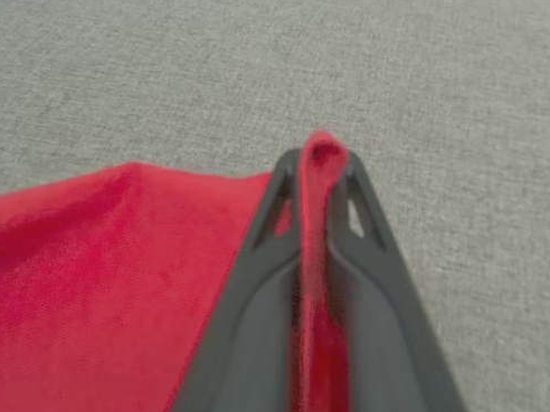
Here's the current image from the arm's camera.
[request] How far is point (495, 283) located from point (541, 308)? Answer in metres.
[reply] 0.013 metres
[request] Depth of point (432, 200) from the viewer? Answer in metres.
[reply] 0.168 metres
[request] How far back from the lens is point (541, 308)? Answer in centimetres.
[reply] 14.6 centimetres
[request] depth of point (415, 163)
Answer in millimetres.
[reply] 177 millimetres
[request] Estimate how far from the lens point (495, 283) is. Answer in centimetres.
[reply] 15.2 centimetres
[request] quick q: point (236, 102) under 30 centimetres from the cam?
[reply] yes
